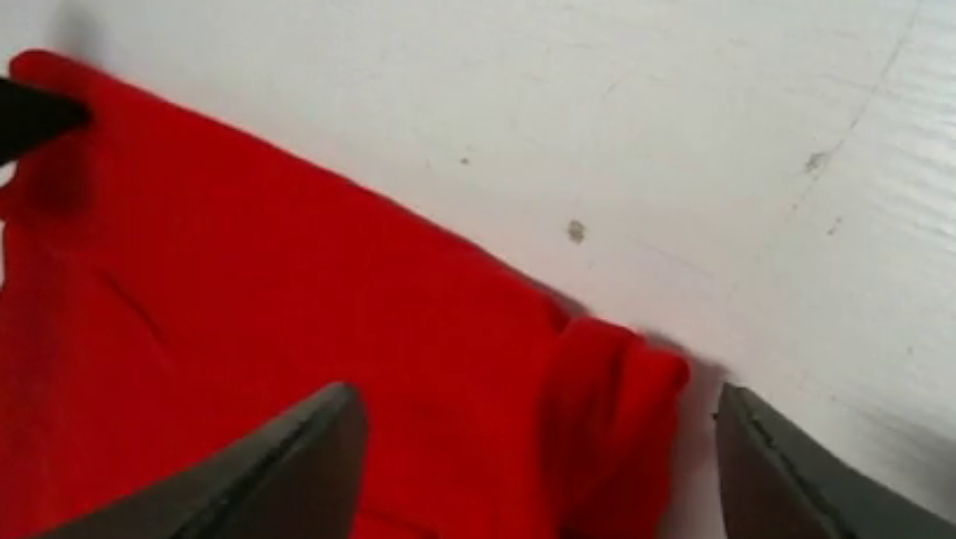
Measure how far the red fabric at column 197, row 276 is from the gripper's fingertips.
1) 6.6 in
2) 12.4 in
2

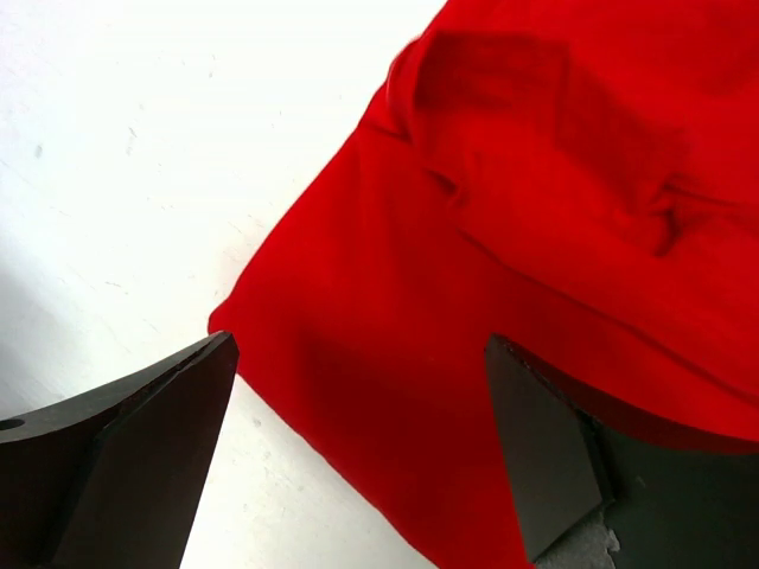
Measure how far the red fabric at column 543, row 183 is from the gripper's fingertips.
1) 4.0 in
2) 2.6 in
1

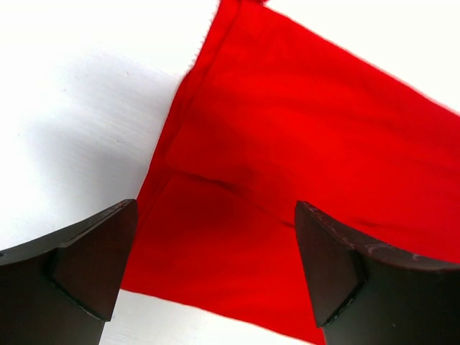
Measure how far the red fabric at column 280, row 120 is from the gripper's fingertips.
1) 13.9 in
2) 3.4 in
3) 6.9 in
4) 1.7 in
2

